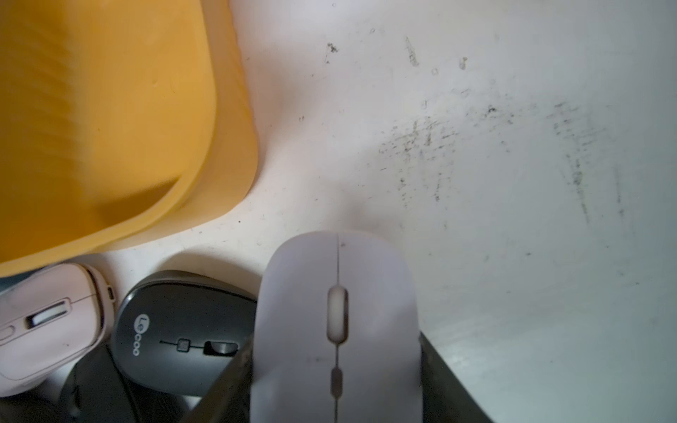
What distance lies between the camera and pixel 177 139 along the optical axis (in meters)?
0.172

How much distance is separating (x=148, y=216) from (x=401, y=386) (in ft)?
0.366

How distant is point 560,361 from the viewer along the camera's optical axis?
0.126 m

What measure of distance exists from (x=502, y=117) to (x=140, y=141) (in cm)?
25.0

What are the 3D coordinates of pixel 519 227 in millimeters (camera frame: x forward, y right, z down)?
(136, 106, 10)

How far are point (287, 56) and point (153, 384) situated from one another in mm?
207

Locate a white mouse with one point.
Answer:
[337, 278]

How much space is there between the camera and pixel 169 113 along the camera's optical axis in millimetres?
176

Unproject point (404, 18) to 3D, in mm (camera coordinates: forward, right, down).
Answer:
(161, 47, -121)

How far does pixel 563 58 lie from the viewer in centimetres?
14.3

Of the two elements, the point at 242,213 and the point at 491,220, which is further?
the point at 242,213

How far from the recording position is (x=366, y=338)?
74 mm

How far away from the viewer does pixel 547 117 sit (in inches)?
5.53

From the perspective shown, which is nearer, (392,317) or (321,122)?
(392,317)

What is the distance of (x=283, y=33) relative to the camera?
17.3 centimetres

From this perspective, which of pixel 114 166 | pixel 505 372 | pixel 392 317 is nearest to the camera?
pixel 392 317

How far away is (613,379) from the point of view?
0.398 ft

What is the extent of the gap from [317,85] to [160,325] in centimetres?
16.7
